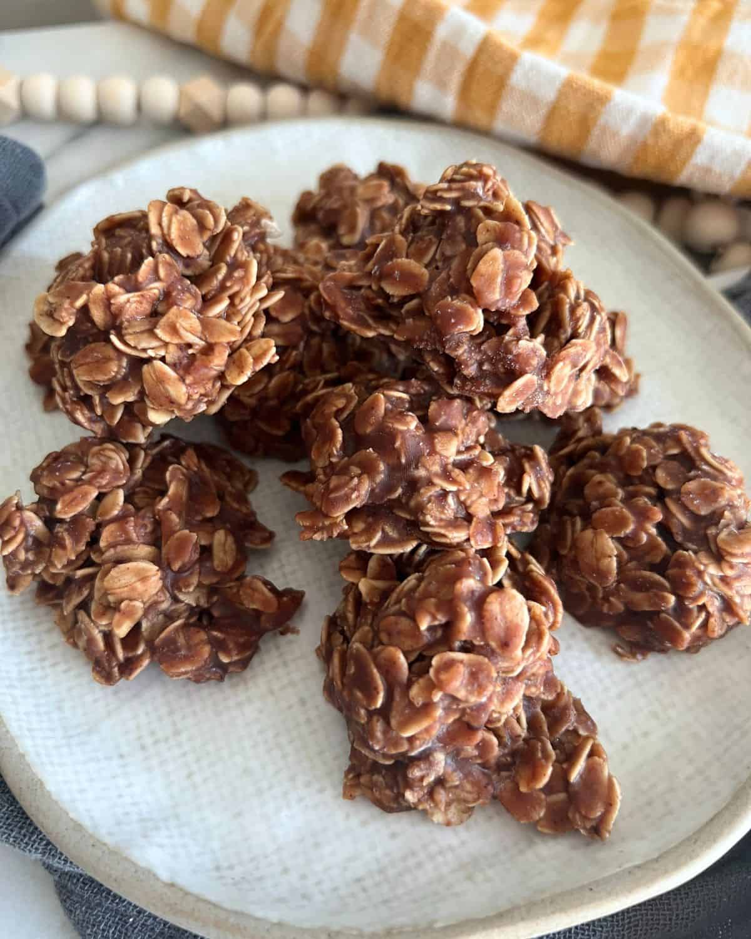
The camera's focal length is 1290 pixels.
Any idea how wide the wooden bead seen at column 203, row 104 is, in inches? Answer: 0.8 in.
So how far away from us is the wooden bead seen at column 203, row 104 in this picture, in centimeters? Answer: 44.6 cm.
